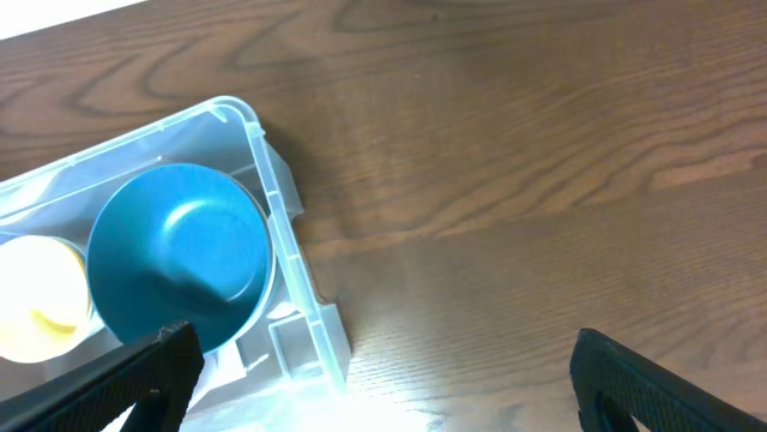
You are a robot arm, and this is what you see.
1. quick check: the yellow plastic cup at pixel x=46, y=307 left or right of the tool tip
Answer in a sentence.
To line up with the yellow plastic cup at pixel x=46, y=307, the gripper must shift left.
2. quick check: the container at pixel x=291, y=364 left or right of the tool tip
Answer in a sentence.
To line up with the container at pixel x=291, y=364, the gripper must shift left.
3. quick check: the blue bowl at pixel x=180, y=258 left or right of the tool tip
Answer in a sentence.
To line up with the blue bowl at pixel x=180, y=258, the gripper must shift left.
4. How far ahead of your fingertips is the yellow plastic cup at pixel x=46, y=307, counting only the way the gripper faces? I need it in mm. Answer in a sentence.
The remaining forward travel before the fingers are even with the yellow plastic cup at pixel x=46, y=307 is 239 millimetres.
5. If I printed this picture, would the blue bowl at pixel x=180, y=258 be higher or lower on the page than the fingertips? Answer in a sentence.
The blue bowl at pixel x=180, y=258 is higher in the picture.
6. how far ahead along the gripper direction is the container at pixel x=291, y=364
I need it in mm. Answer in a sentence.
Only counting the approach direction, the container at pixel x=291, y=364 is forward of the fingertip plane by 236 millimetres.
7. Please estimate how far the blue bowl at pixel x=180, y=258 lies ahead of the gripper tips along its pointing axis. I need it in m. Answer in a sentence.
Along the tool axis, the blue bowl at pixel x=180, y=258 sits beyond the tool tip by 0.268 metres.
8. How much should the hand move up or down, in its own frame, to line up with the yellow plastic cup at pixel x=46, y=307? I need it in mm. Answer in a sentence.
The up/down move of the end effector in its own frame that lines it up with the yellow plastic cup at pixel x=46, y=307 is 175 millimetres down.
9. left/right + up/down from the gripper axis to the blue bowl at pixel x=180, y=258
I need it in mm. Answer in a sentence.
The alignment correction needed for the blue bowl at pixel x=180, y=258 in the gripper's own frame is 206 millimetres left and 134 millimetres down.
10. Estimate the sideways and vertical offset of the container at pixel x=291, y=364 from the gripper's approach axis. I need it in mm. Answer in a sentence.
The alignment correction needed for the container at pixel x=291, y=364 in the gripper frame is 95 millimetres left and 244 millimetres down.
